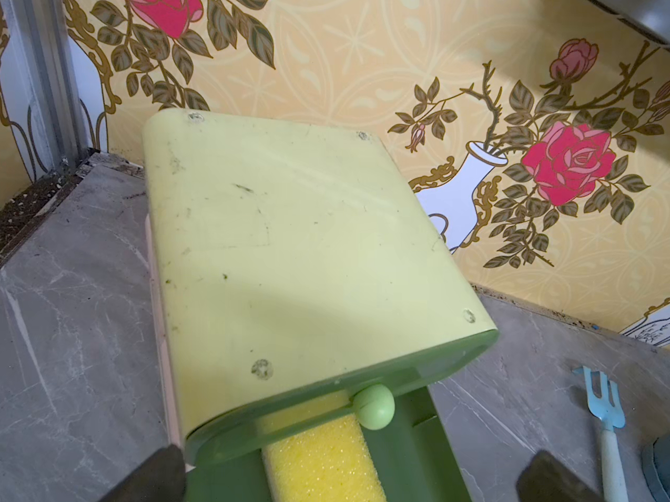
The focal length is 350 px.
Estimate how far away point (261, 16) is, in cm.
38.5
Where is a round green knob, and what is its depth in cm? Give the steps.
Location: (372, 402)
Opposite edges: (356, 416), (393, 398)
Span in pixels = sqrt((393 - 356)^2 + (416 - 398)^2) = 41 px
Real span ≈ 2.4 cm
Distance = focal length * real span / span in pixels = 350 * 2.4 / 41 = 20.5 cm
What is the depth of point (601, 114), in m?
0.44
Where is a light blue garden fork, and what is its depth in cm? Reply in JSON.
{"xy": [607, 409], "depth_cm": 51.5}
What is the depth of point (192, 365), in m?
0.15
